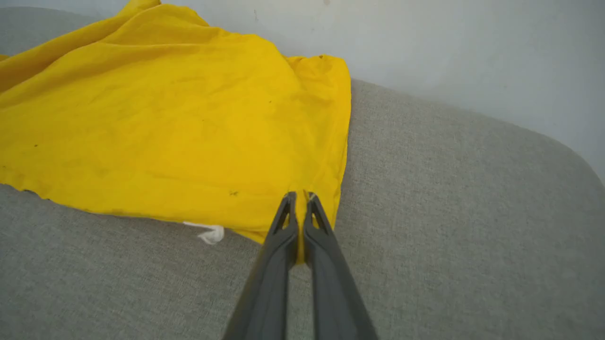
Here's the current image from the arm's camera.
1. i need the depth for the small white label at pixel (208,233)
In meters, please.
It's roughly 0.172 meters from the lens.
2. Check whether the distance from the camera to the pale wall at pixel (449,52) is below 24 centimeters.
nope
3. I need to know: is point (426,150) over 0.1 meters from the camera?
yep
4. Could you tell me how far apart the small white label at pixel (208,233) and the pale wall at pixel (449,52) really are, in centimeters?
Best guess: 41.2 centimeters.
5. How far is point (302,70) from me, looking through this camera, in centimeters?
That's 29.2 centimeters.
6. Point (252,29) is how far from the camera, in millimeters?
427 millimeters from the camera.
